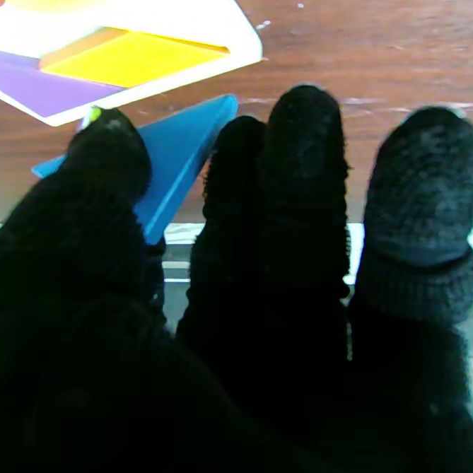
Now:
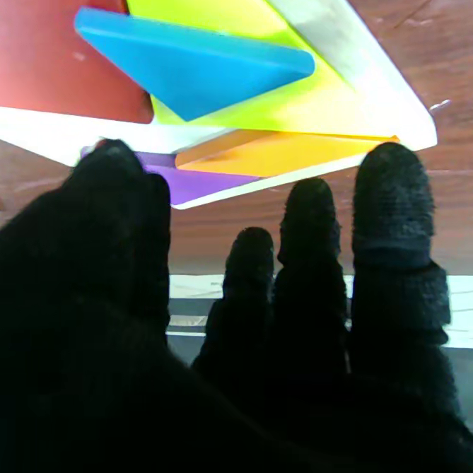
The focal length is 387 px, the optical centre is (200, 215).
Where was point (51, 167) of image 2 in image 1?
out of view
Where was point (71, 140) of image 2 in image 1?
out of view
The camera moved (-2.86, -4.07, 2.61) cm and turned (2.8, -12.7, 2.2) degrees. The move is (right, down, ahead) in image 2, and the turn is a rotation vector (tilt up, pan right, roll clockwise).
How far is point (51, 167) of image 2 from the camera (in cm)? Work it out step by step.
Match in image 1: out of view, so can't triangulate
Estimated depth: about 24.3 cm
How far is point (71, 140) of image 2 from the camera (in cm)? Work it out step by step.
Match in image 1: out of view, so can't triangulate
Estimated depth: about 19.5 cm
